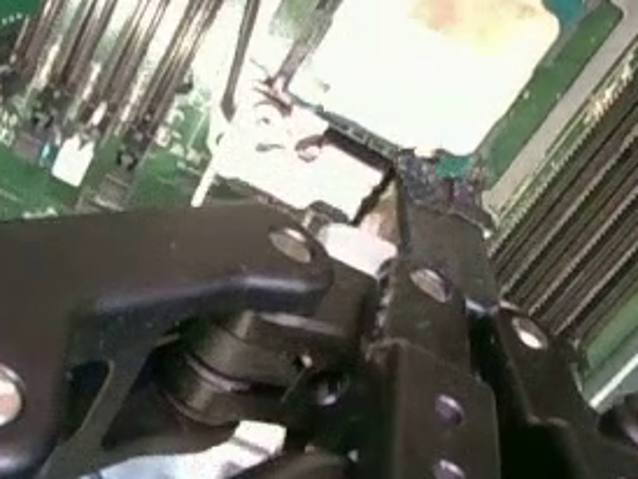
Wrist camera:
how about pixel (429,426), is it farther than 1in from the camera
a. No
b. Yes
b. Yes
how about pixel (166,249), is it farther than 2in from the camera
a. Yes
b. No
a. Yes
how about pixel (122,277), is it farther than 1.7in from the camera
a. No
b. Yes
b. Yes
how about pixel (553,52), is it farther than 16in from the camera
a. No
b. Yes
a. No
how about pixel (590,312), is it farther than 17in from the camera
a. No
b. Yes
a. No
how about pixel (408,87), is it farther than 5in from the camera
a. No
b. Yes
b. Yes
